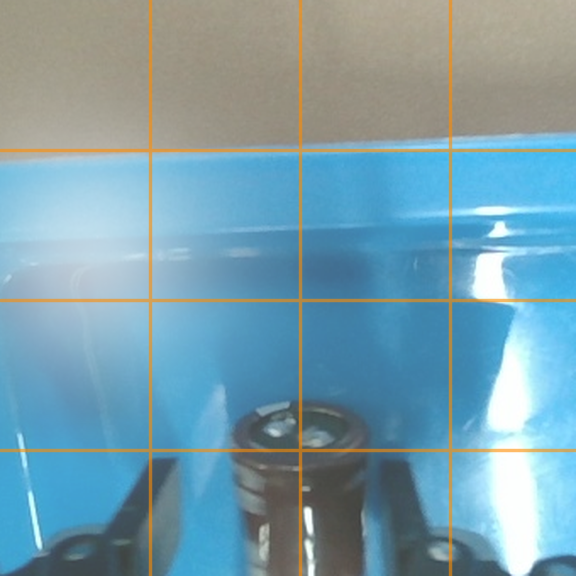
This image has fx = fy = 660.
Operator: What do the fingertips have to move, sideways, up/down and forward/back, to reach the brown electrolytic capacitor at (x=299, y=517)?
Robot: right by 0.01 metres, up by 0.02 metres and back by 0.04 metres
